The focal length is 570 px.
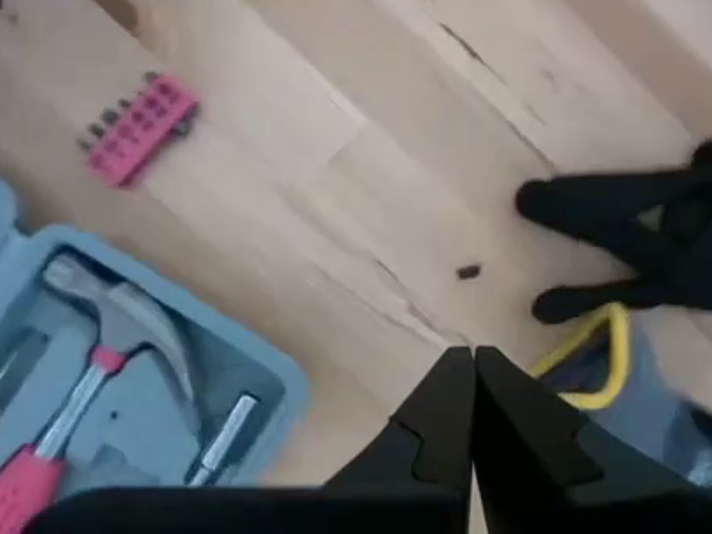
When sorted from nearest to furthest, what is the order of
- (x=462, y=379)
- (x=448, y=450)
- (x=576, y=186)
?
(x=448, y=450) → (x=462, y=379) → (x=576, y=186)

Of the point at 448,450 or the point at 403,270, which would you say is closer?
the point at 448,450

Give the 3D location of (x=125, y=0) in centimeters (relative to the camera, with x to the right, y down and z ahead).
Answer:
(-9.8, -11.4, 25.3)

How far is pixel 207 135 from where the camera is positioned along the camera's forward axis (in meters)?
0.252

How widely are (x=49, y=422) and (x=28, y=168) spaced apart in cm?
10.5

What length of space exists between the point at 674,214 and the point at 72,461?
259 millimetres

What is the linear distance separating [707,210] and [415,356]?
13.4 centimetres

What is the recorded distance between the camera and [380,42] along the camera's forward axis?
0.829 feet

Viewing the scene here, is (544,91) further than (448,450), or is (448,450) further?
(544,91)

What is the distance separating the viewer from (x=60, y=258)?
23.1 cm

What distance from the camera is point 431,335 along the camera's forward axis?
0.823ft

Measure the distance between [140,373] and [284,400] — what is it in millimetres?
57

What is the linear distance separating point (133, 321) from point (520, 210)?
16.4cm

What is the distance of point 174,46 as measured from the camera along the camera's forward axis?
0.830ft

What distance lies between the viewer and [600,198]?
22.1cm

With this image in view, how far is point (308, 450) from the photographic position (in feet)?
0.822

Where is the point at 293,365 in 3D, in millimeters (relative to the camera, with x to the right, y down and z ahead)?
(-24, 39, 228)

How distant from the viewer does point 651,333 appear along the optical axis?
24.9 cm

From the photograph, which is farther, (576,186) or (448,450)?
(576,186)

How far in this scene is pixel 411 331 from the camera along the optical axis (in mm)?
251

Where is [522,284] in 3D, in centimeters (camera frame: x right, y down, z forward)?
(7.5, 0.8, 25.1)

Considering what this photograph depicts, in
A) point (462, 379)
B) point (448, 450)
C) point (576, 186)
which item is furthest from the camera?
point (576, 186)

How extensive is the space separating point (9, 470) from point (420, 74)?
0.756ft
